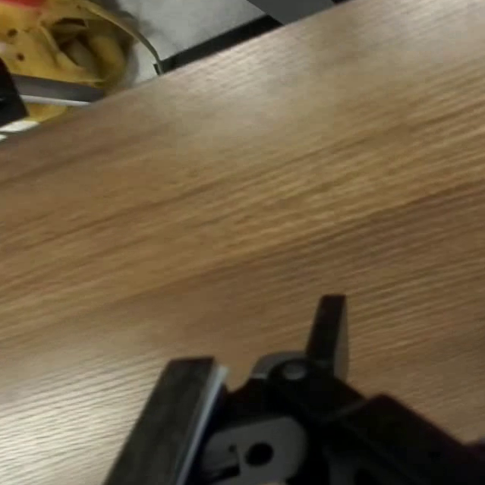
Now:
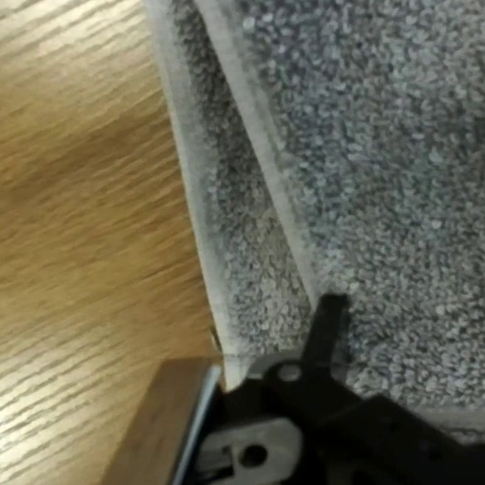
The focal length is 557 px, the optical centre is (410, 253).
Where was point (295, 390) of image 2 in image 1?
on the gripper
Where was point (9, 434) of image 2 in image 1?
hidden
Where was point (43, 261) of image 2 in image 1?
[430, 396]
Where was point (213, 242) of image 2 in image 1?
out of view
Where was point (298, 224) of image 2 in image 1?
out of view
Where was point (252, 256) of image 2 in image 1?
out of view
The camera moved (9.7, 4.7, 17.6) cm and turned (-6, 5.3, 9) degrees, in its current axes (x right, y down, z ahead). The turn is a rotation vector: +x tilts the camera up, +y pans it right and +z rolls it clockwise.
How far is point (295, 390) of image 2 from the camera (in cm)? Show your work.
Same point in image 1: it moves with the camera, so can't triangulate
Estimated depth: about 10.7 cm
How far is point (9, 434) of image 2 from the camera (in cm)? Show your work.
Same point in image 1: hidden, so can't triangulate
Estimated depth: about 17.8 cm
